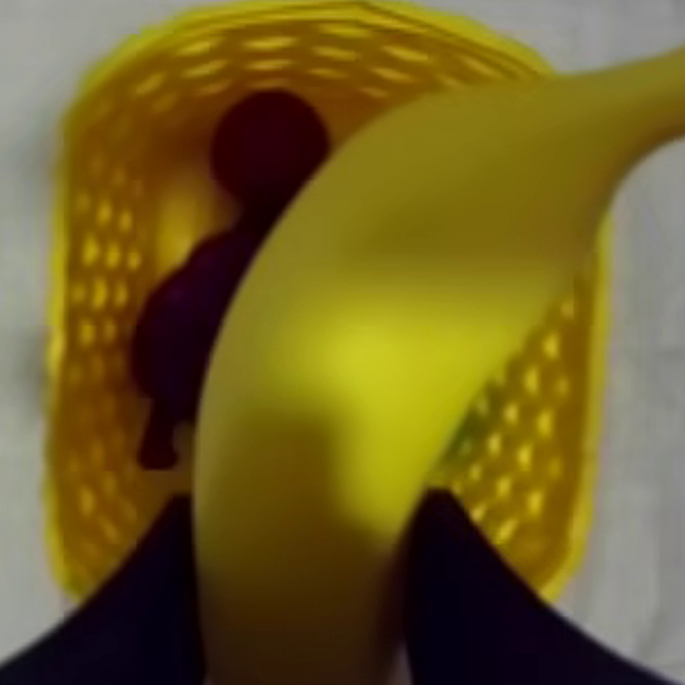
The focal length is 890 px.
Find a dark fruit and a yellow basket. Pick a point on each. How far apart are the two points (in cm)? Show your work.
Dark fruit: pixel (267, 139), depth ≈ 32.4 cm
Yellow basket: pixel (358, 53), depth ≈ 29.6 cm
Gap across the image ≈ 4.2 cm
Depth gap = 32.4 - 29.6 = 2.8 cm
Straight-line distance = √(gap across the image² + depth gap²) = √(4.2² + 2.8²) = 5.0 cm
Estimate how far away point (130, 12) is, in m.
0.360
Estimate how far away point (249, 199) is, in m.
0.337
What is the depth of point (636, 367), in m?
0.399
